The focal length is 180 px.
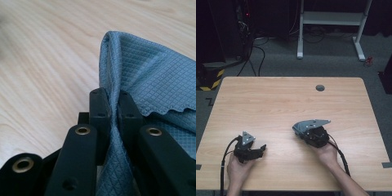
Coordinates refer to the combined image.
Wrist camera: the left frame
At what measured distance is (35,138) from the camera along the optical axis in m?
0.144

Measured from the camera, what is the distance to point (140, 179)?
68 mm

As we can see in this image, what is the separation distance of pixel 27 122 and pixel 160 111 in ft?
0.356

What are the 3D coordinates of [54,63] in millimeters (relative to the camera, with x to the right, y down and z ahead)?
(-46, -37, 185)

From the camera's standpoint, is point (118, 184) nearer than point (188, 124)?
Yes

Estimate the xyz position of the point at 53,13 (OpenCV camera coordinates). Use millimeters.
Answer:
(-59, -111, 231)

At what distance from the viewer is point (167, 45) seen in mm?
184

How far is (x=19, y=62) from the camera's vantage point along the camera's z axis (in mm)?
191

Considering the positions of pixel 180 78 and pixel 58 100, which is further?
pixel 58 100

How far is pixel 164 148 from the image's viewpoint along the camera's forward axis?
2.40 inches

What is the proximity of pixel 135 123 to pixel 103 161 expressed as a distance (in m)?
0.022

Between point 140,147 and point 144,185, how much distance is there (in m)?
0.014

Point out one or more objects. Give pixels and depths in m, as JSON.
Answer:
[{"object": "grey-blue waffle-weave cloth", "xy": [162, 77], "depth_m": 0.122}]

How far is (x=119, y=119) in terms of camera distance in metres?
0.084

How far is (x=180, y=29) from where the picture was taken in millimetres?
195

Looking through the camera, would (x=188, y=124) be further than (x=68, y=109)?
No

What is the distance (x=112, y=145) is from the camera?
0.079 metres

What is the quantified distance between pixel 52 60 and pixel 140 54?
10.0cm
